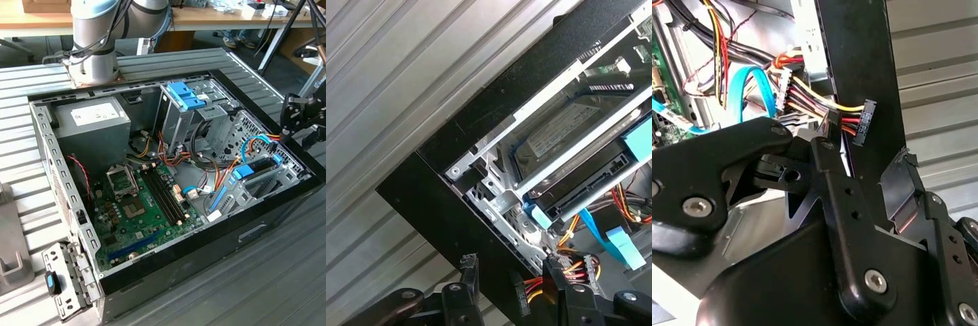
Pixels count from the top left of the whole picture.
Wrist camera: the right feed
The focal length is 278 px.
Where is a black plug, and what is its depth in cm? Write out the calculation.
Location: (864, 120)
Edge pixels: (857, 145), (871, 100)
Size in pixels = √((871 - 857)² + (145 - 100)²) = 47 px
Real size ≈ 2.7 cm
Depth = focal length × real size / size in pixels = 278 × 2.7 / 47 = 16.0 cm
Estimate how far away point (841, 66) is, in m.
0.153
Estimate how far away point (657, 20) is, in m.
0.277
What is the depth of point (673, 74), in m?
0.292
